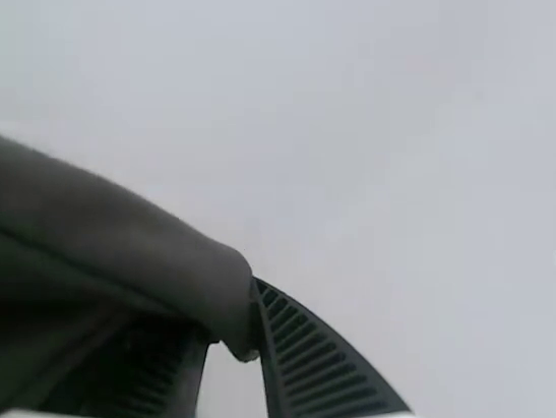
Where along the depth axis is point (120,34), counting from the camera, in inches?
roughly 16.5 inches
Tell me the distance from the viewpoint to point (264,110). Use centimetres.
roughly 41.6 centimetres
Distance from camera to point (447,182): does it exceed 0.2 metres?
yep
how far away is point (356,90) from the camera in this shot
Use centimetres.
roughly 40.8 centimetres
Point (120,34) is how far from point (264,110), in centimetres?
roughly 15.1 centimetres
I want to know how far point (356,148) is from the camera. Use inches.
roughly 16.2 inches
